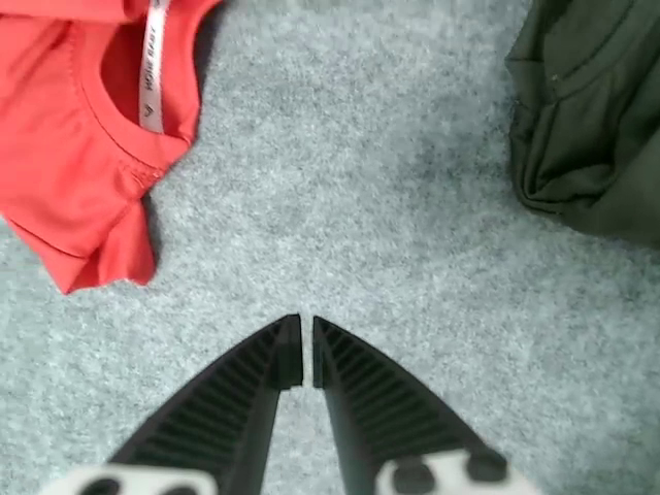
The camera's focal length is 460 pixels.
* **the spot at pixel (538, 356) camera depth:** 20.0 cm
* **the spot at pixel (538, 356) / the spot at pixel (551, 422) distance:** 3.0 cm
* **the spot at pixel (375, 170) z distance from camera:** 20.0 cm
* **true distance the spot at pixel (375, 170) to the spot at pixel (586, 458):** 15.5 cm
